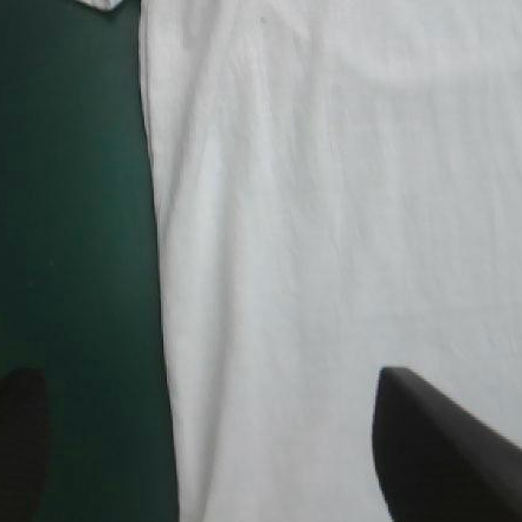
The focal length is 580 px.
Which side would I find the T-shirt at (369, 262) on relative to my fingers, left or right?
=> Right.
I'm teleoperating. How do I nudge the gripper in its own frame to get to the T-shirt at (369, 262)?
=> 0.080 m to the right, 0.036 m down and 0.174 m forward.
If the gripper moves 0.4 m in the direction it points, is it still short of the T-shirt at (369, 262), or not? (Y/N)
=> N.
